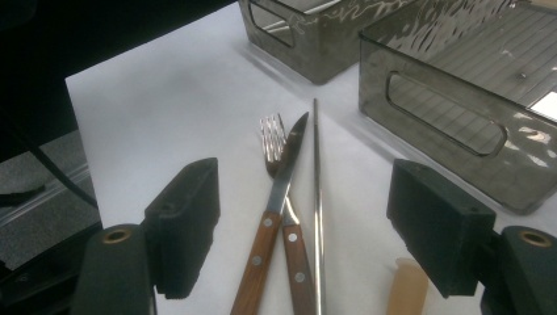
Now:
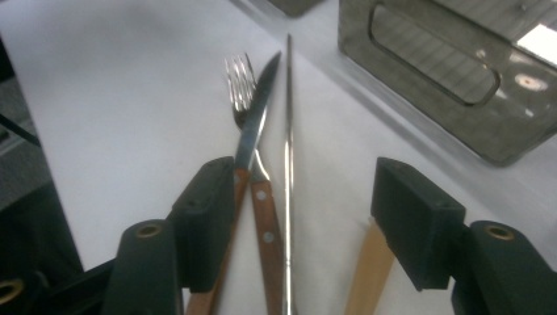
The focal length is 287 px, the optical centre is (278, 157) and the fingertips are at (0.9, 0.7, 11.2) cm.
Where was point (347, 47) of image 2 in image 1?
[367, 109]
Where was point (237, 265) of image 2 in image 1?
[269, 306]
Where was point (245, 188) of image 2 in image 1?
[277, 231]
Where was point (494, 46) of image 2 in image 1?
[498, 105]
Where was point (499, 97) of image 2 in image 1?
[510, 149]
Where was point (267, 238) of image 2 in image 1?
[298, 278]
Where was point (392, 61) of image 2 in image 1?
[408, 119]
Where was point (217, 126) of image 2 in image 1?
[251, 176]
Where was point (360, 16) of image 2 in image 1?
[378, 83]
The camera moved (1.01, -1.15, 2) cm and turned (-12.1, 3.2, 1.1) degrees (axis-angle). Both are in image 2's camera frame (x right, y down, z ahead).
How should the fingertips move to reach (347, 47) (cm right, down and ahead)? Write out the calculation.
Same point in image 1: (367, 109)
Lens distortion: small
Without the rotation = (367, 109) rotated by (12.1, -3.2, -1.1) degrees = (353, 43)
Shift in x = 353 - 347 = 6 px, too small to triangulate
Depth by eye ≈ 22.3 cm
Right of the camera = (x - centre x) × depth / focal length = (347 - 278) × 22.3 / 287 = 5.4 cm
Down from the camera = (y - centre y) × depth / focal length = (47 - 157) × 22.3 / 287 = -8.5 cm
From the fingertips = (right, down, depth) - fingertips = (5.4, -8.5, 22.3) - (0.9, 0.7, 11.2) = (4.5, -9.2, 11.1) cm
Between the fingers? no
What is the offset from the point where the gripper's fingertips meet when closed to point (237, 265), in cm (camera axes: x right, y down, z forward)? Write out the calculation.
Same point in image 1: (269, 306)
Lens distortion: small
Without the rotation = (269, 306) rotated by (12.1, -3.2, -1.1) degrees = (256, 236)
Shift in y = 236 - 265 = -29 px
Pixels from centre = 236 - 157 = 79 px
Depth = (focal length × move down - pixels from centre × move ahead) / shift = (287 × (-1.15) - 79 × 2) / (-29) = (-330.05 - 158) / (-29) = -488.05 / (-29) = 16.8 cm
Right of the camera = (x - centre x) × depth / focal length = (237 - 278) × 16.8 / 287 = -2.4 cm
Down from the camera = (y - centre y) × depth / focal length = (265 - 157) × 16.8 / 287 = 6.3 cm
From the fingertips = (right, down, depth) - fingertips = (-2.4, 6.3, 16.8) - (0.9, 0.7, 11.2) = (-3.3, 5.6, 5.6) cm
Between the fingers? no
